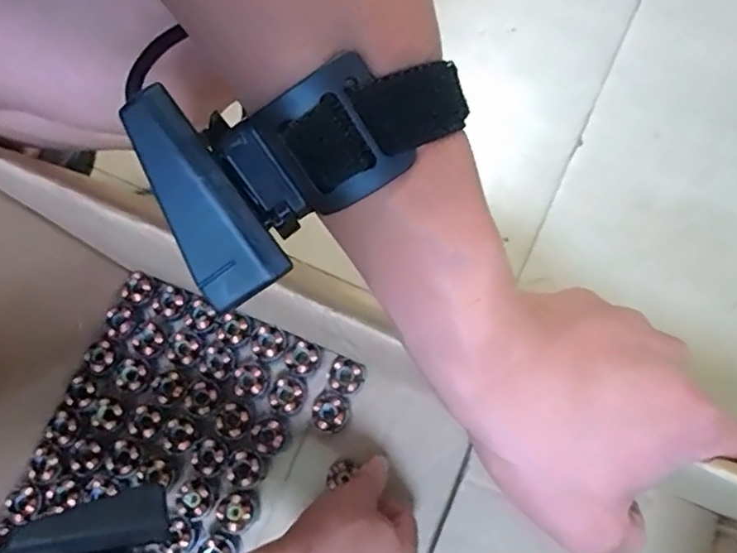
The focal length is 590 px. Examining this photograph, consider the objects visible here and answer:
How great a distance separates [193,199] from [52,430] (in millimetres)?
383

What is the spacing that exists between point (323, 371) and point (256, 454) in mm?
83

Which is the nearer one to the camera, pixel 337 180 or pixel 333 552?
pixel 337 180

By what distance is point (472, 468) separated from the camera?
44.3 centimetres

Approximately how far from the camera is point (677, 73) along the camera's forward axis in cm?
57.8

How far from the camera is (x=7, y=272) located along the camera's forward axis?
0.408 m

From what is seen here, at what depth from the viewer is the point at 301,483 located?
463 millimetres

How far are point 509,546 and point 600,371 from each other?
28.9 centimetres

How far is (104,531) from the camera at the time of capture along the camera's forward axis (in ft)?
0.947

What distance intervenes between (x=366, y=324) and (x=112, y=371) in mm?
318

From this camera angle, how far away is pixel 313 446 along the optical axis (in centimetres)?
47.1

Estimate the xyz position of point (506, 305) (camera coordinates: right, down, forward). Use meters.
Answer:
(0.044, 0.009, 0.184)

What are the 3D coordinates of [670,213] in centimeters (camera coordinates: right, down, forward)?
(30.8, -6.4, 59.4)

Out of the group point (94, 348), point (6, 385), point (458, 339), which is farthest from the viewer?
point (94, 348)

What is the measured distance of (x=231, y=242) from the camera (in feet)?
0.602

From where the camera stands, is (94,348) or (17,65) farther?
(94,348)

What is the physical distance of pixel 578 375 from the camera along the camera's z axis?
0.650 feet

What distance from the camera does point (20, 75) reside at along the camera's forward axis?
0.237 metres

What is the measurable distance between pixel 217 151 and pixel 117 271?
0.352 m

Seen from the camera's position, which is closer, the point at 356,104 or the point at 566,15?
the point at 356,104

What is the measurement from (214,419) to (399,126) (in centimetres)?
36.4

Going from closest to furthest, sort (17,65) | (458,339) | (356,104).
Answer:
(356,104), (458,339), (17,65)

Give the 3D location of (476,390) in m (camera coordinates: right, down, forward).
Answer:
(0.035, 0.037, 0.190)
